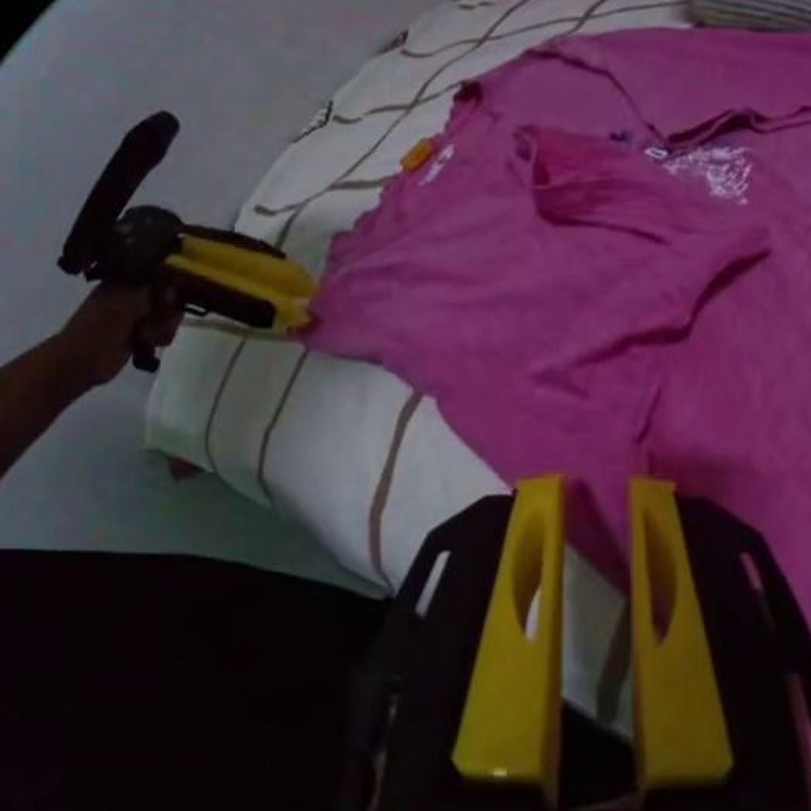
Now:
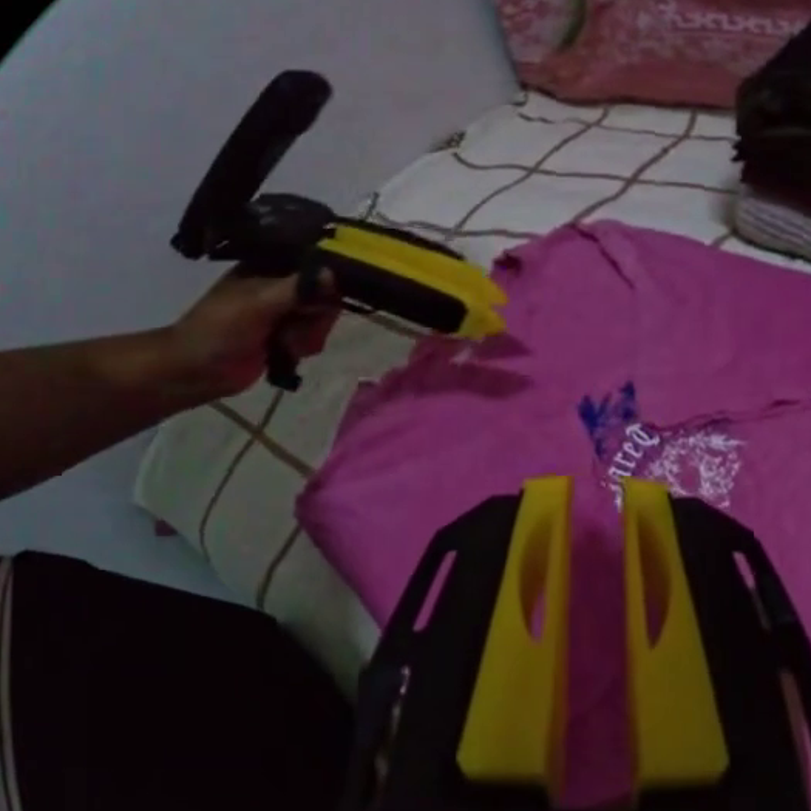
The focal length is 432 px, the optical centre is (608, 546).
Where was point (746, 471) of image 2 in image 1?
[759, 172]
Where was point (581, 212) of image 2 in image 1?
[537, 44]
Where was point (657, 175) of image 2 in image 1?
[610, 7]
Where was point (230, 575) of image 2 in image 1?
[236, 466]
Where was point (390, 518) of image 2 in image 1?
[374, 322]
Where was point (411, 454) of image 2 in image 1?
[392, 263]
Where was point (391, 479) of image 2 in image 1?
[374, 290]
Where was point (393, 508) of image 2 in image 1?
[377, 313]
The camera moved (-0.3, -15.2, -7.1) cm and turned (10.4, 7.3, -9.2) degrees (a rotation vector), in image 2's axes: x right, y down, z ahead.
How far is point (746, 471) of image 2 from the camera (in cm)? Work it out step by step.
Same point in image 1: (759, 172)
Lens distortion: too large to triangulate
Depth by eye ≈ 38.4 cm
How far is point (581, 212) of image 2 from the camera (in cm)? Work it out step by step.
Same point in image 1: (537, 44)
Lens distortion: too large to triangulate
Depth by eye ≈ 57.9 cm
